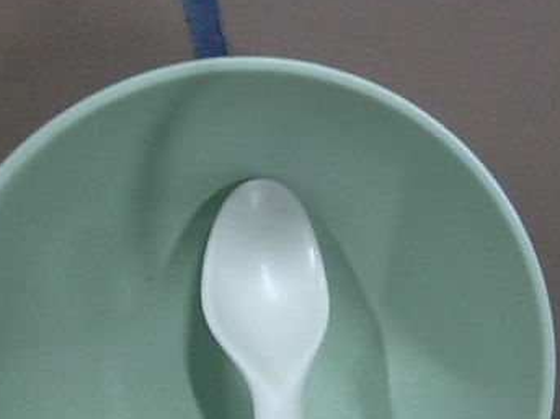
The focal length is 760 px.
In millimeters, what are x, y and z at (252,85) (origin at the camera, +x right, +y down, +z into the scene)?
(-6, -27, 166)

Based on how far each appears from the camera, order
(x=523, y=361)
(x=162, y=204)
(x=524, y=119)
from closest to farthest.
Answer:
(x=523, y=361) → (x=162, y=204) → (x=524, y=119)

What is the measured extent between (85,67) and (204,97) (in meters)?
0.055

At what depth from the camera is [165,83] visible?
156 mm

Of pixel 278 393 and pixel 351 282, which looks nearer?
pixel 278 393

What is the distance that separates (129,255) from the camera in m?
0.198

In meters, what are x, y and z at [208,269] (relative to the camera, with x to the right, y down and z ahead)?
(-0.018, 0.016, 0.195)

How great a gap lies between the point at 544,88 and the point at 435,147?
7.8 centimetres

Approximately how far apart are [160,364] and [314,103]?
85 millimetres

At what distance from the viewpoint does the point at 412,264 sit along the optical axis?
0.197 metres

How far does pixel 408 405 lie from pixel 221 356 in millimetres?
53

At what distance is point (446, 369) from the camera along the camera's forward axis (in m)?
0.195

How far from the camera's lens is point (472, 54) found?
0.738 feet

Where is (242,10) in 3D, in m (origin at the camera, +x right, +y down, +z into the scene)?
(-0.010, -0.056, 0.213)

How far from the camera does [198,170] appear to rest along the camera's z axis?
0.629 feet

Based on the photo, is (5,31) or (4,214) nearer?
(4,214)

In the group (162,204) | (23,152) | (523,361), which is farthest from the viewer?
(162,204)

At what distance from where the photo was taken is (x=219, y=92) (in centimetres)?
16.6

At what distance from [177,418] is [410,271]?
75 millimetres

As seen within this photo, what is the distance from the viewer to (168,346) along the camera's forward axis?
0.207 meters

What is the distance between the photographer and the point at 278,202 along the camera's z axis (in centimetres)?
19.9

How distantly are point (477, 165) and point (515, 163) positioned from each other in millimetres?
66
